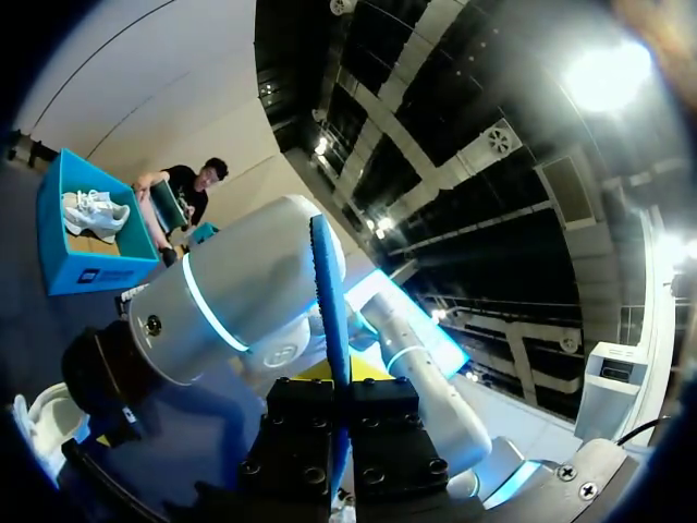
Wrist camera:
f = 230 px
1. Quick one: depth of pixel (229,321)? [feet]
0.5 feet
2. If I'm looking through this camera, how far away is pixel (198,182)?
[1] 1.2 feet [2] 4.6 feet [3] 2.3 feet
2
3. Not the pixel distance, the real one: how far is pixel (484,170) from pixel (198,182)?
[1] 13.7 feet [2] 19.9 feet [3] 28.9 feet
1
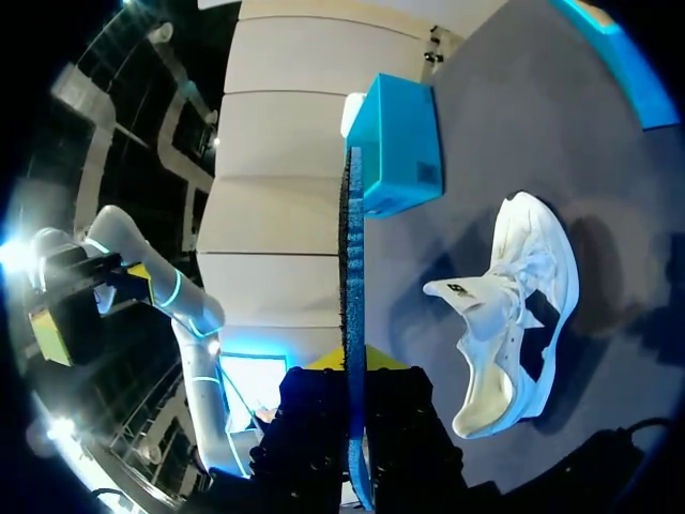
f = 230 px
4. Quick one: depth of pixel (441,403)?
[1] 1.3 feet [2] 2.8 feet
1
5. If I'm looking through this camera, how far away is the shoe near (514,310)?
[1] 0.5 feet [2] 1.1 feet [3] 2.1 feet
1
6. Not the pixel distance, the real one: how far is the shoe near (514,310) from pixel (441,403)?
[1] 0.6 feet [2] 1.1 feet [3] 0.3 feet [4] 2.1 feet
2
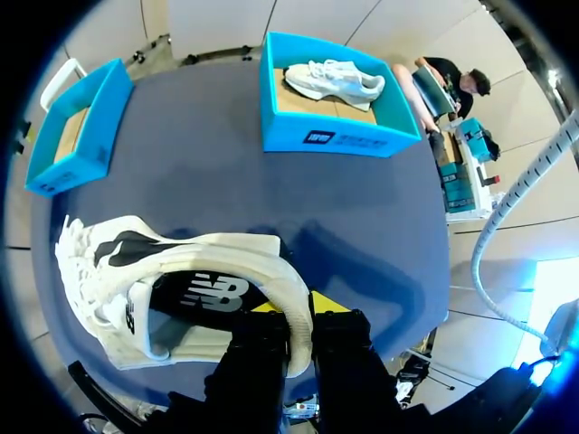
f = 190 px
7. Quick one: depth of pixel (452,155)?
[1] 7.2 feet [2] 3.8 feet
2
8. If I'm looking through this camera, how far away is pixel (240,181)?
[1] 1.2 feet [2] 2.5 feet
1
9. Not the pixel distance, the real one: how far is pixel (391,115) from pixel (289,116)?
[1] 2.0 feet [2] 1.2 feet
2
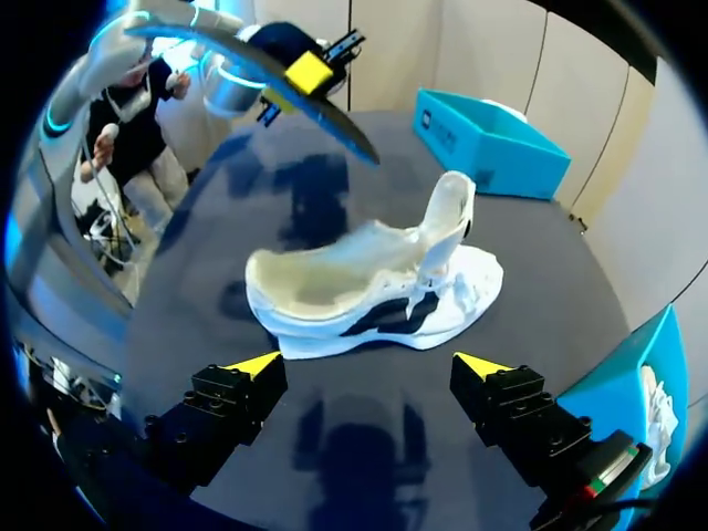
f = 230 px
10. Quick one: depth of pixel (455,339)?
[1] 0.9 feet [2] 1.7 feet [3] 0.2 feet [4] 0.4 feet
1
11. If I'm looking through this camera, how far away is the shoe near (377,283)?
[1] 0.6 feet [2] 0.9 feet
1
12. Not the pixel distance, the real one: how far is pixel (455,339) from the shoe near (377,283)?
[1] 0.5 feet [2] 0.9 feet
1
